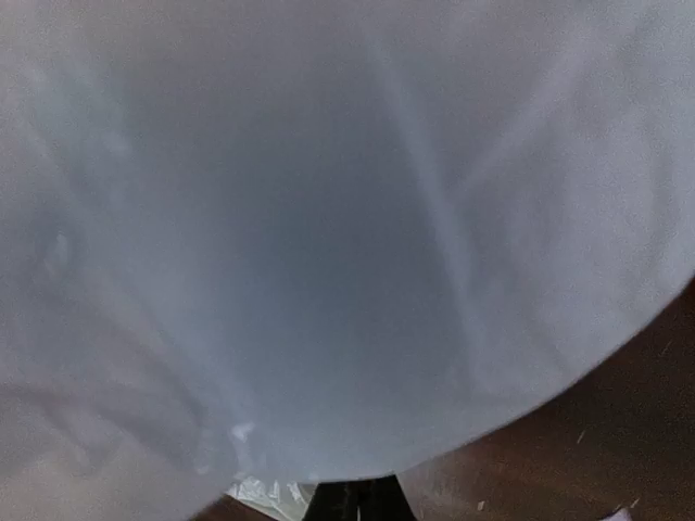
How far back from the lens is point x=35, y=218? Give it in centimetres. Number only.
18.8
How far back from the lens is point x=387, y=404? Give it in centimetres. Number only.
16.2
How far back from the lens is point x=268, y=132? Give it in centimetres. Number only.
16.4
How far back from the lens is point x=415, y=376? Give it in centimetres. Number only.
16.2
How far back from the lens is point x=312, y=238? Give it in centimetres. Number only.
16.4
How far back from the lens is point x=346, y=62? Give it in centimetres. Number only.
15.7
